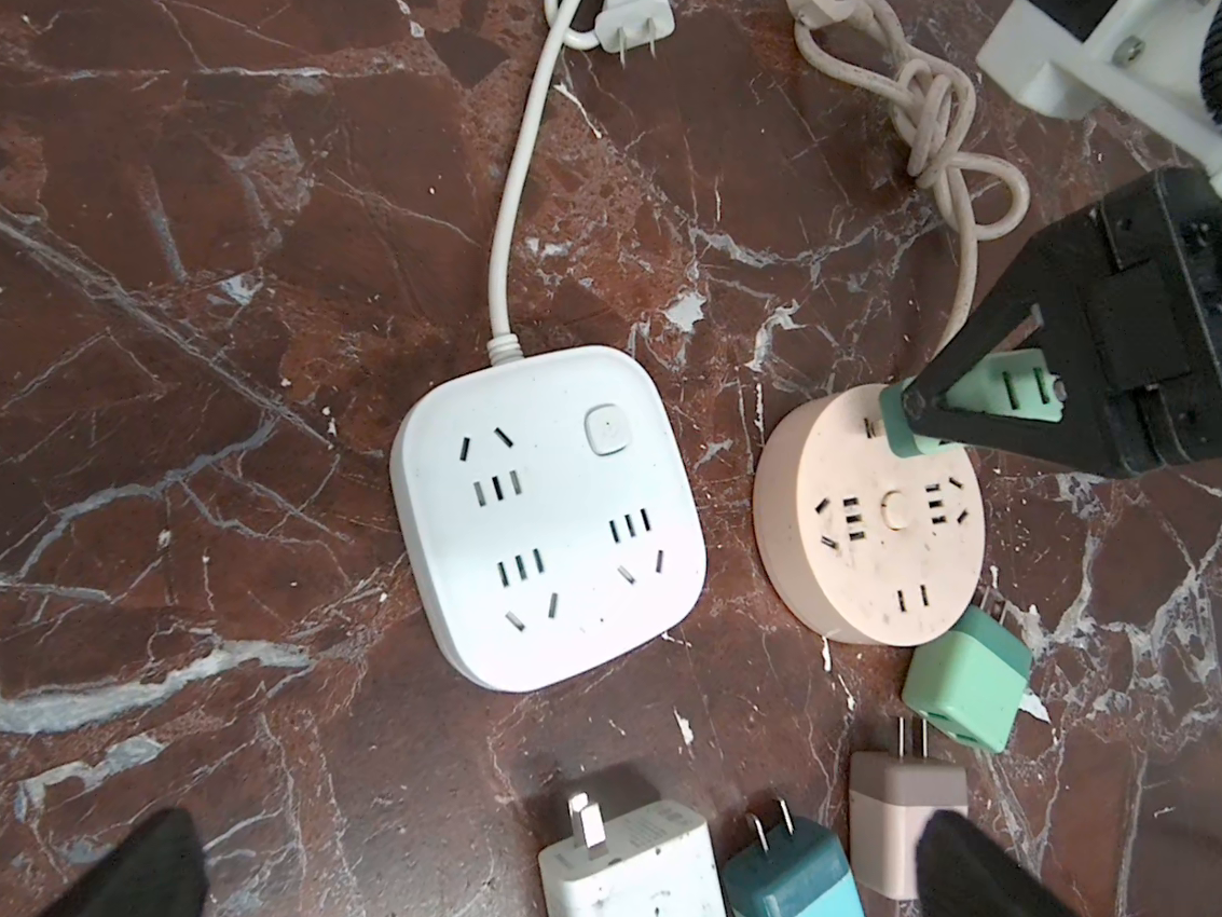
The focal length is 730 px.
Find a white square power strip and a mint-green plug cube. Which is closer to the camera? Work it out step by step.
White square power strip: at (541, 479), depth: about 24.1 cm
Mint-green plug cube: at (965, 681), depth: about 30.4 cm
Depths: 24.1 < 30.4
Closer: white square power strip
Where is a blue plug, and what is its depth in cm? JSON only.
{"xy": [793, 897], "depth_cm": 25.6}
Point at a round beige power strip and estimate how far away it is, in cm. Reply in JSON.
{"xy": [865, 519], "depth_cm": 29.3}
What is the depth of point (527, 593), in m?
0.23
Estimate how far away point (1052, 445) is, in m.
0.21
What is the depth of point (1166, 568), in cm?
40.6
